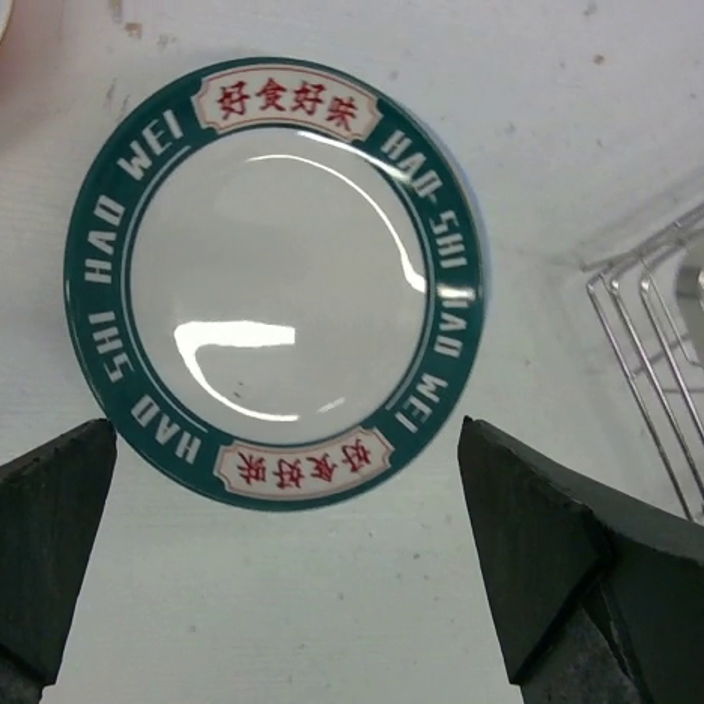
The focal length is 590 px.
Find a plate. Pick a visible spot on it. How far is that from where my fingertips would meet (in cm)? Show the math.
Where the fingertips would meet: at (280, 462), depth: about 14.8 cm
Plate: at (276, 271), depth: about 29.0 cm
Ahead = object depth - fingertip depth = 29.0 - 14.8 = 14.2 cm
Right of the fingertips: about -1.0 cm
Down from the fingertips: about -7.1 cm
Total distance = sqrt(ahead^2 + right^2 + down^2) = sqrt(14.2^2 + (-1.0)^2 + (-7.1)^2) = 15.9 cm
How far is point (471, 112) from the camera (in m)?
0.324
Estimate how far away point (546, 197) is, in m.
0.341
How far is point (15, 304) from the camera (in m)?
0.281
